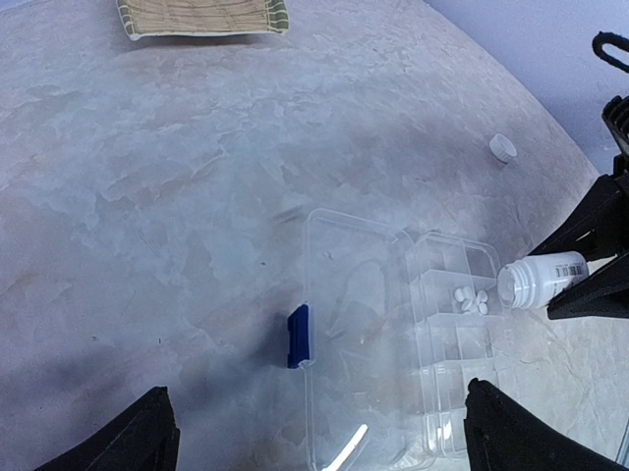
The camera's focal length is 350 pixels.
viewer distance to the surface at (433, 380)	170 millimeters
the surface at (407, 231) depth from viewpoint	217 millimeters
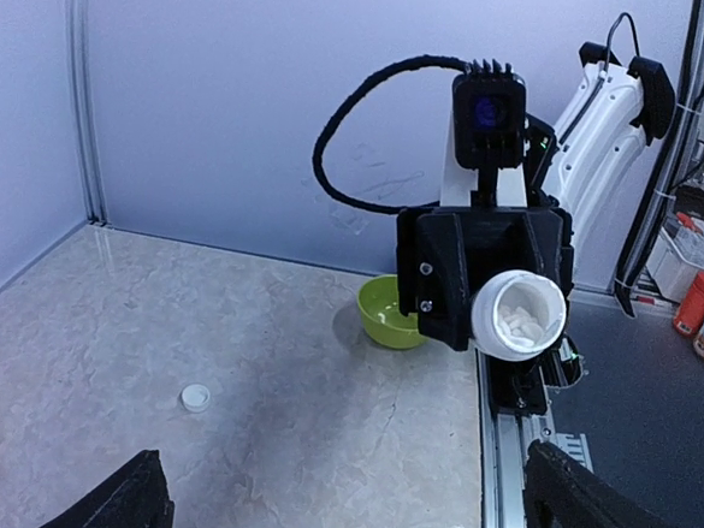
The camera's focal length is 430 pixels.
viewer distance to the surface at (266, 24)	560 millimeters
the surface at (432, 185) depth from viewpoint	641 millimeters
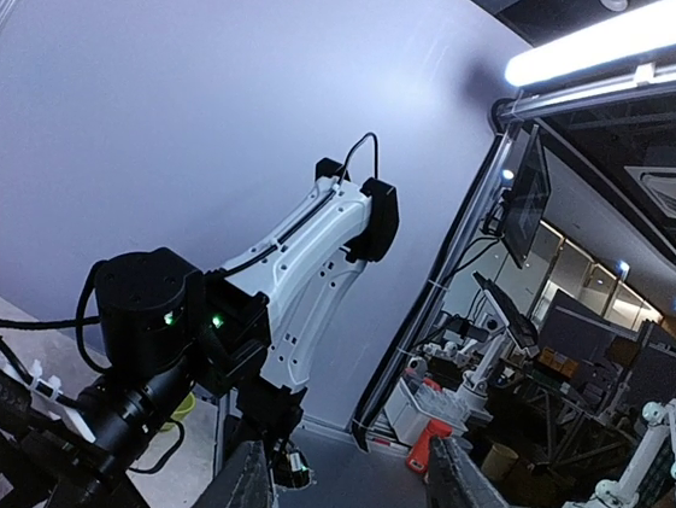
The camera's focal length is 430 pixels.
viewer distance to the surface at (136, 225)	692 millimeters
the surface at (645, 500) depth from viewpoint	728 millimeters
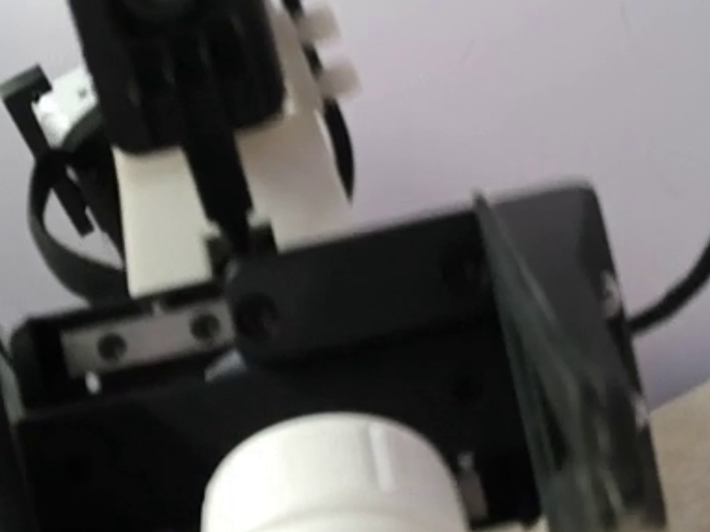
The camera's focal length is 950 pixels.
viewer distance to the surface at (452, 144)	775 millimeters
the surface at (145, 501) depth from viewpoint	180 millimeters
